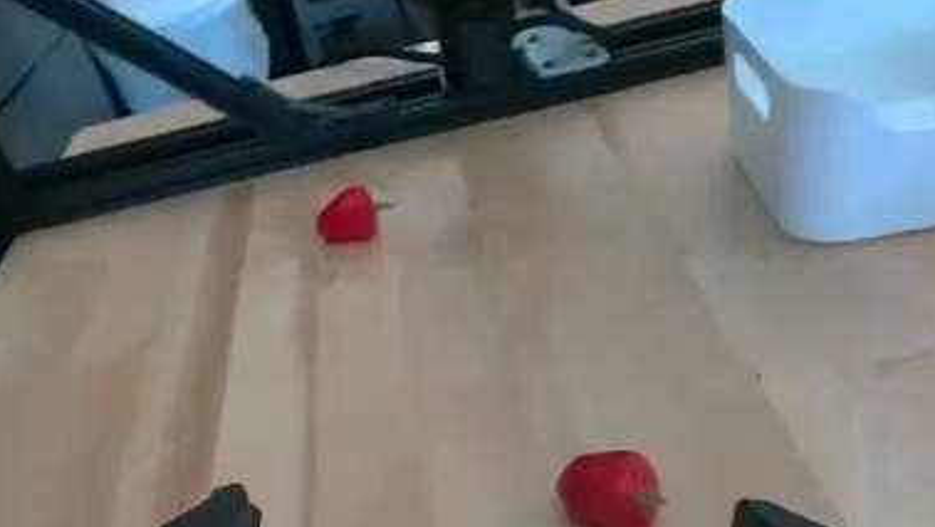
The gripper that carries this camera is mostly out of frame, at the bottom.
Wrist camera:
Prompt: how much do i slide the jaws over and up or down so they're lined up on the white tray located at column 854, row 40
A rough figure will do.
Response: right: 0.22 m / up: 0.08 m

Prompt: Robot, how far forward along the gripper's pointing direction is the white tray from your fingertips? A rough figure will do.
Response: approximately 0.38 m

